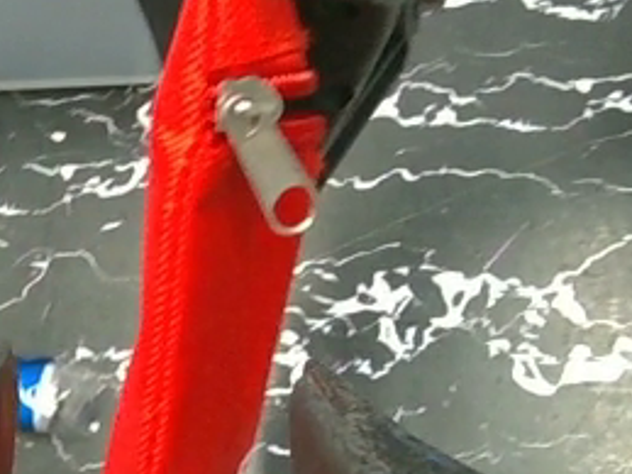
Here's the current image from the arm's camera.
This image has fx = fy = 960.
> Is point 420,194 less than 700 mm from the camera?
Yes.
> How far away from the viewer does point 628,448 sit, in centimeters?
About 45.1 cm.
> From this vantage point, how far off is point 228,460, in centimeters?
About 18.5 cm.
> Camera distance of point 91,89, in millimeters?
About 507 mm.
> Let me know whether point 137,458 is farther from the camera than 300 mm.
No.
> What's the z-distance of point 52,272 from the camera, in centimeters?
About 47.8 cm.
